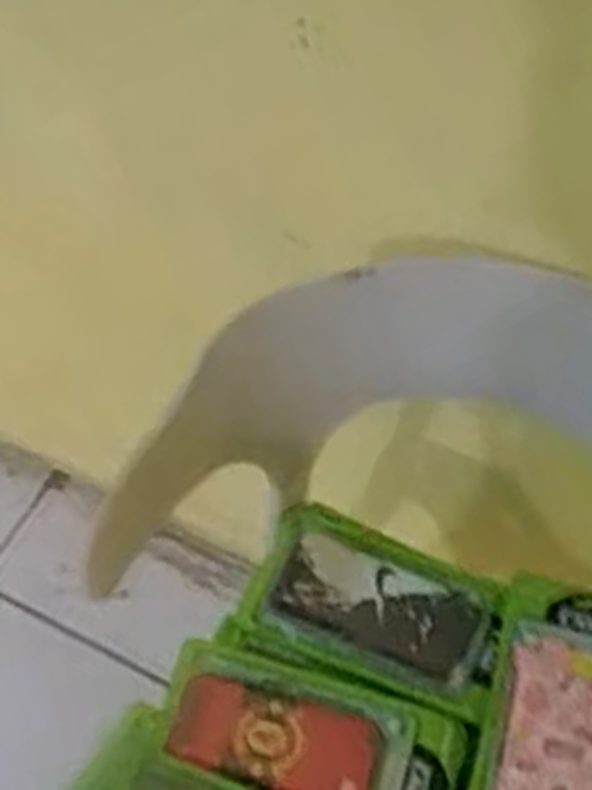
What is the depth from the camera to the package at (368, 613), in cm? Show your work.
Opposite edges: (259, 569), (492, 673)
Physical span across the line of sight ≈ 19.0 cm
Apparent span = sqrt((492 - 259)^2 + (673 - 569)^2) = 255 px
Focal length ≈ 1320 px
Distance from the camera = focal length * physical span / apparent span = 1320 * 19.0 / 255 = 98.4 cm
